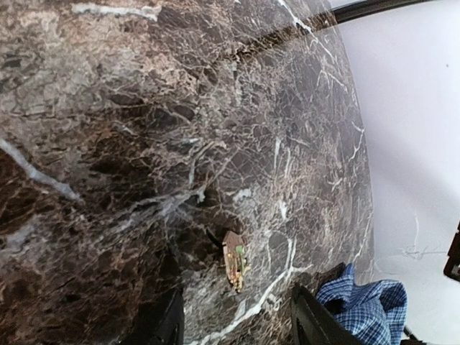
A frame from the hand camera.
- the cloth at pixel (x=371, y=312) relative to gripper (m; count right and down and forward as positive): (0.137, 0.112, 0.050)
